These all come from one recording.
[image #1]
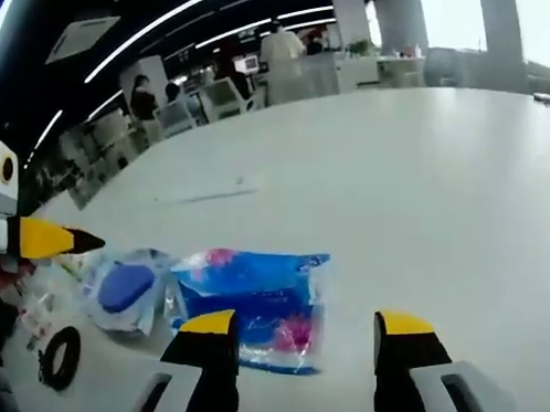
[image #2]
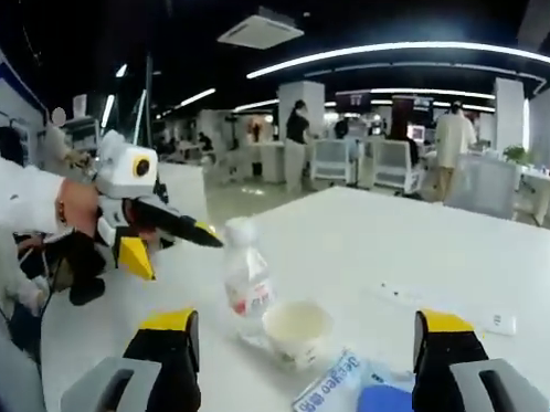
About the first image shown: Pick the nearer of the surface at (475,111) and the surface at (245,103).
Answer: the surface at (475,111)
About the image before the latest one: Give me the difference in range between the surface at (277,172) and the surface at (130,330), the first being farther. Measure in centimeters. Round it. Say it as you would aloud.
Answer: twenty-two centimetres
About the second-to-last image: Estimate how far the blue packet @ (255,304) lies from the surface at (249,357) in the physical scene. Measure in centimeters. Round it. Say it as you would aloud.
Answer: four centimetres
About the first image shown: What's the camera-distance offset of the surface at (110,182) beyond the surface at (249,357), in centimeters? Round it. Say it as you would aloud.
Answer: sixty-two centimetres
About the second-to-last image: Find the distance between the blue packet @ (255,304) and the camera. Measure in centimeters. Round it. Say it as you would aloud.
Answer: sixteen centimetres
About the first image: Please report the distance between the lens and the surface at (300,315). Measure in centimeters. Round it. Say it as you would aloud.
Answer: fifteen centimetres
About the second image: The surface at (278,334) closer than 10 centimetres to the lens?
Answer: no
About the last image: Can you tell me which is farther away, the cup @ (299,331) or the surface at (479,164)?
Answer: the surface at (479,164)
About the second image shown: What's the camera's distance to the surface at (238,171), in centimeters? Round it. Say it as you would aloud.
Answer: four hundred ninety-one centimetres
